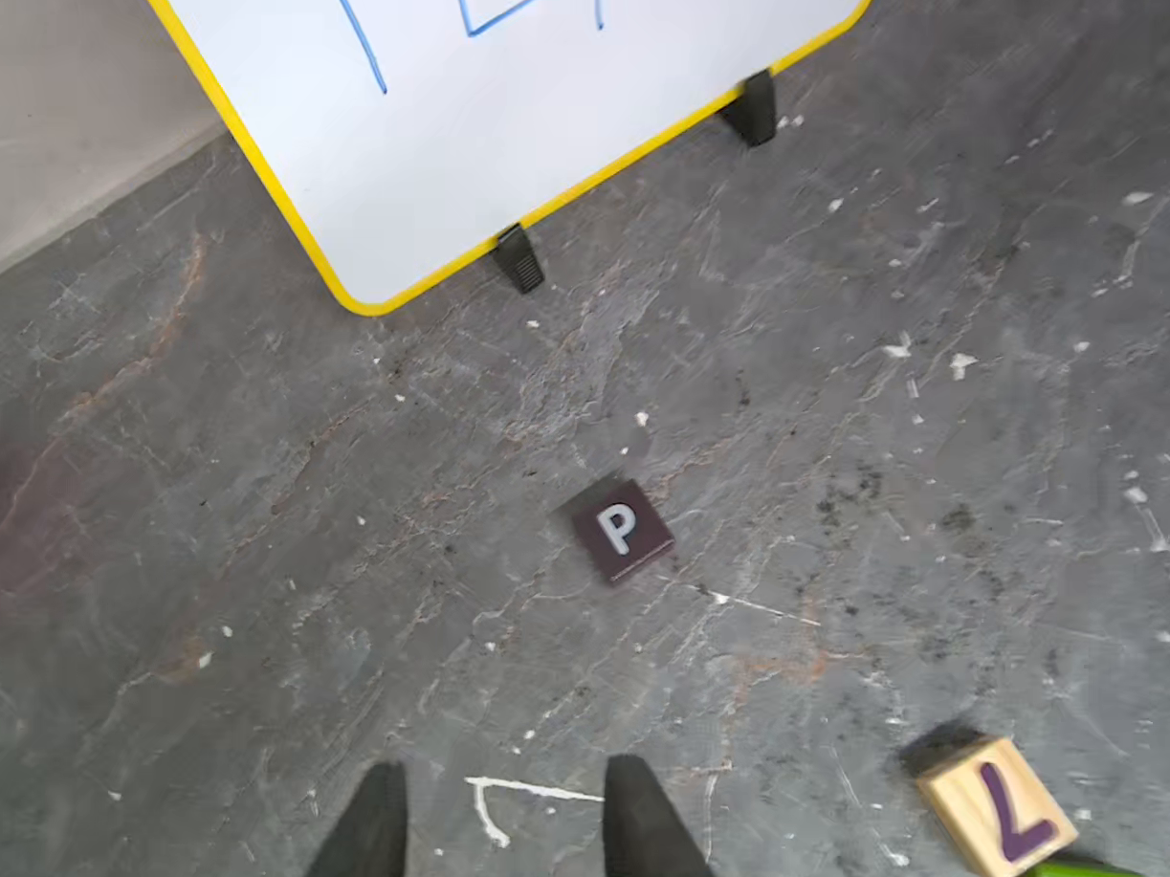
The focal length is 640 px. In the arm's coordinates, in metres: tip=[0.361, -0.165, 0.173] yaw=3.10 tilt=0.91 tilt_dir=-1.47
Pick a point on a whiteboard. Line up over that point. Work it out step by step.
Whiteboard: at (445, 53)
Spot straight below the gripper: (579, 771)
Offset right in the image ≈ -0.035 m
Offset up in the image ≈ 0.245 m
Image right, in the arm's axes = (cos(yaw), sin(yaw)) = (cos(3.10), sin(3.10)) = (-0.999, 0.042)
Image up, in the arm's axes = (-sin(yaw), cos(yaw)) = (-0.042, -0.999)
Move = offset right × image right + offset up × image up = -0.035 × (-0.999, 0.042) + 0.245 × (-0.042, -0.999) = (0.025, -0.246) m
Target = tip + move = (0.361, -0.165) + (0.025, -0.246) = (0.386, -0.411) m
Distance to move = √(0.025² + (-0.246)²) = 0.247 m
Lined up already (within 0.02 m)? 0.247 ≥ 0.02, so no
